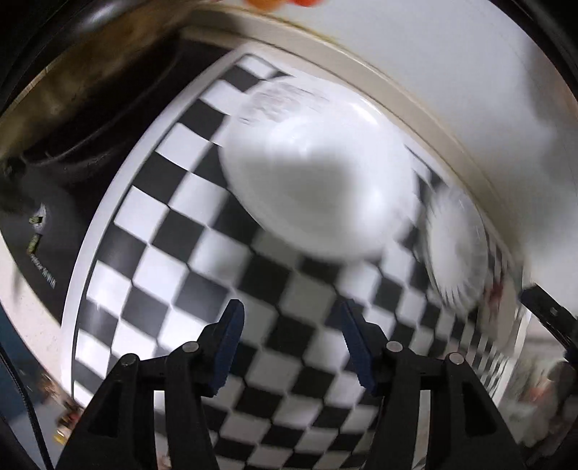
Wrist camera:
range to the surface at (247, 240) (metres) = 0.18
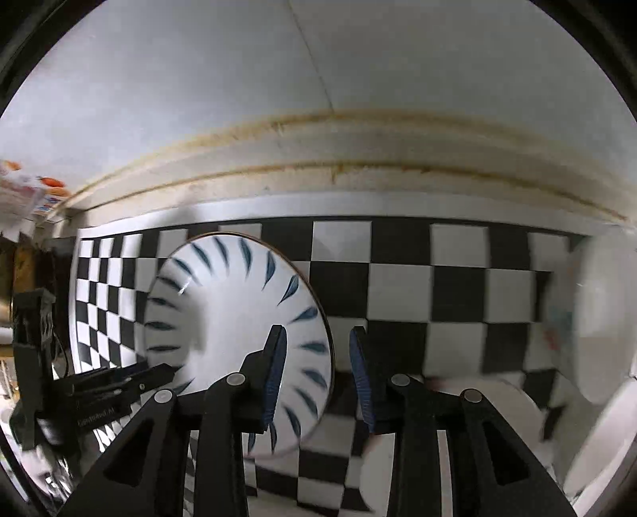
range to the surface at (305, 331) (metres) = 0.16
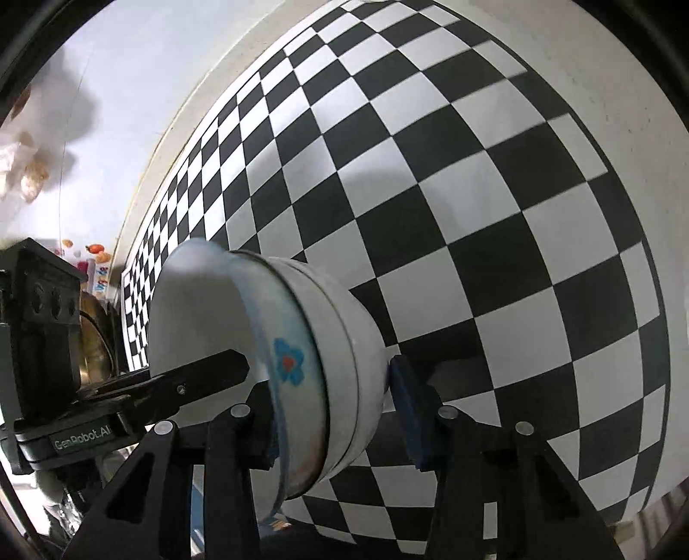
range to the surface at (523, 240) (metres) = 0.09
